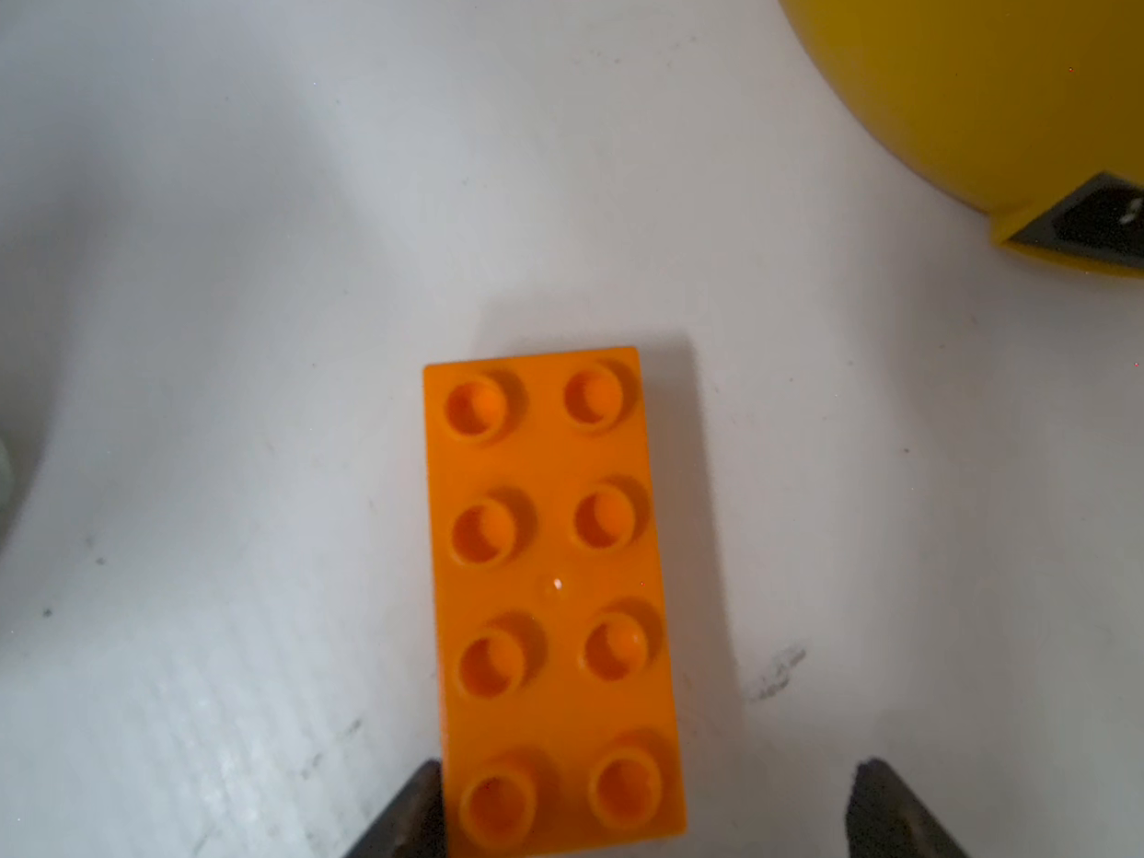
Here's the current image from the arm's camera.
<question>How far do you reckon the yellow pot at column 1110, row 43 is from the orange lego brick at column 558, row 596? [m]</question>
<answer>Measured point to point, the yellow pot and the orange lego brick are 0.097 meters apart.</answer>
<question>Do you know how wide the orange lego brick is? [m]</question>
<answer>In reality, the orange lego brick is 0.031 meters wide.</answer>
<question>what is distance of the orange lego brick to the camera
[m]</question>
<answer>The camera sees the orange lego brick at a depth of 0.085 meters.</answer>
<question>how far away is the yellow pot from the camera in this shot
[m]</question>
<answer>The distance between the lens and the yellow pot is 0.077 meters.</answer>
